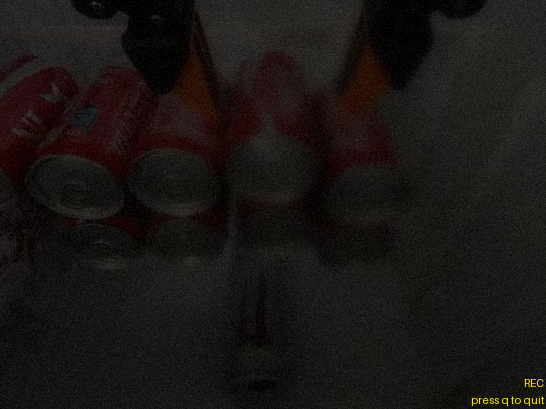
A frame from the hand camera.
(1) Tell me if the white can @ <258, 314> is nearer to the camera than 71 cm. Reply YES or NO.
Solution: YES
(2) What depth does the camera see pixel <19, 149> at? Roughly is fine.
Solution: 20 cm
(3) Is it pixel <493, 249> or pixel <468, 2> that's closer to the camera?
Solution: Pixel <468, 2>
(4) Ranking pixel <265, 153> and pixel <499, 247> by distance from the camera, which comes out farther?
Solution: Pixel <499, 247>
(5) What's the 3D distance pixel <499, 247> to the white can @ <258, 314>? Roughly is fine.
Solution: 21 cm
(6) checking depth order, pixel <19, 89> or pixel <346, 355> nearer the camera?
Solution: Pixel <19, 89>
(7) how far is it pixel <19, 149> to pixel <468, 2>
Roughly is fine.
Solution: 23 cm
